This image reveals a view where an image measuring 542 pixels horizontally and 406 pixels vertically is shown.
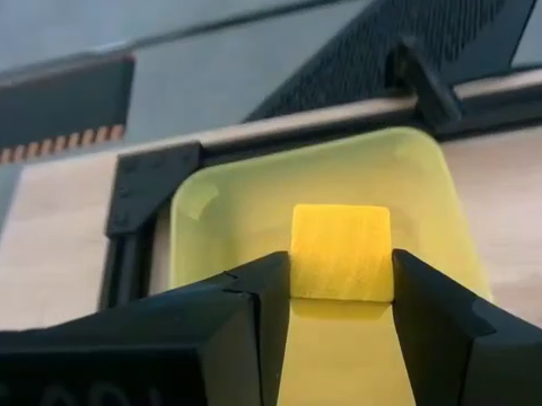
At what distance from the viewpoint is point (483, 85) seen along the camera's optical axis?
228mm

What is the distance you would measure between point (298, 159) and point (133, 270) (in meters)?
0.12

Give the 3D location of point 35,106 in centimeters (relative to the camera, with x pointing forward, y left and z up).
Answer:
(176.4, 107.0, 44.1)

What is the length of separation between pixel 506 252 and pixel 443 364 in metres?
0.16

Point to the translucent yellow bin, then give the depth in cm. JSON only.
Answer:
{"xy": [221, 197], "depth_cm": 19.9}

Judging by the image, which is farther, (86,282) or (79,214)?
(79,214)

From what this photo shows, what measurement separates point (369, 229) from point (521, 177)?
6.29 inches

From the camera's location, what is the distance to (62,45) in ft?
6.37

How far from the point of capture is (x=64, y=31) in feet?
6.55

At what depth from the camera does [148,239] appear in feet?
0.79

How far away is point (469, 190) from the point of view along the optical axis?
8.39 inches

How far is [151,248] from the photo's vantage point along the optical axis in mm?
240

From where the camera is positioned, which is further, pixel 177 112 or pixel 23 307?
pixel 177 112

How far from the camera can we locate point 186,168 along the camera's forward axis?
0.24 meters

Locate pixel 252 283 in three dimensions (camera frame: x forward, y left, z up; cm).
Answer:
(8.1, 0.4, -1.8)

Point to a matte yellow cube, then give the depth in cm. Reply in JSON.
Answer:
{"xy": [341, 253], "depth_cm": 10.5}

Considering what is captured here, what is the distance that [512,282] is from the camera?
0.18m

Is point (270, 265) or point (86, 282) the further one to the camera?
point (86, 282)

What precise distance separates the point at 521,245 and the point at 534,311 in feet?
0.12
